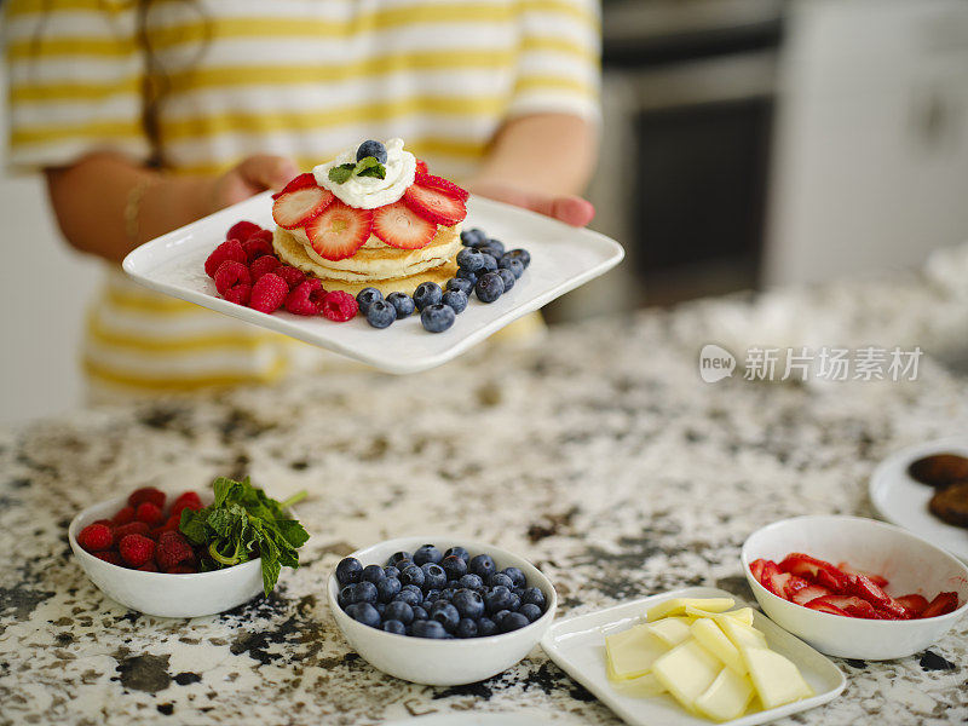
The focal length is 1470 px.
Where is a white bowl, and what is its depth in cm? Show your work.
Location: (444, 652)
Opposite edges: (340, 628), (551, 623)
Apparent size = √((551 − 340)² + (628 − 623)²) = 211 px
Actual size ≈ 11.0 cm
Depth = focal length × actual size / apparent size = 1470 × 11.0 / 211 = 76.6 cm
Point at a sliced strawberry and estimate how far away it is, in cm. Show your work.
Location: (339, 230)
Opposite edges: (310, 243), (372, 214)
Apparent size = √((372 − 310)² + (243 − 214)²) = 68 px
Actual size ≈ 3.7 cm
Depth = focal length × actual size / apparent size = 1470 × 3.7 / 68 = 80.0 cm
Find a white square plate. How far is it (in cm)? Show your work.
Location: (403, 338)
Opposite edges: (127, 272), (621, 258)
Apparent size = √((621 − 127)² + (272 − 258)²) = 494 px
Actual size ≈ 27.2 cm
Depth = focal length × actual size / apparent size = 1470 × 27.2 / 494 = 80.9 cm
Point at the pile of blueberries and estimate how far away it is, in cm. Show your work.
Location: (438, 595)
Opposite edges: (341, 588), (545, 603)
Apparent size = √((545 − 341)² + (603 − 588)²) = 205 px
Actual size ≈ 10.9 cm
Depth = focal length × actual size / apparent size = 1470 × 10.9 / 205 = 78.2 cm
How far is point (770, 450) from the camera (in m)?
1.027
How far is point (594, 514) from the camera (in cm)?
94.4
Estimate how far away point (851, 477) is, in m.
0.987
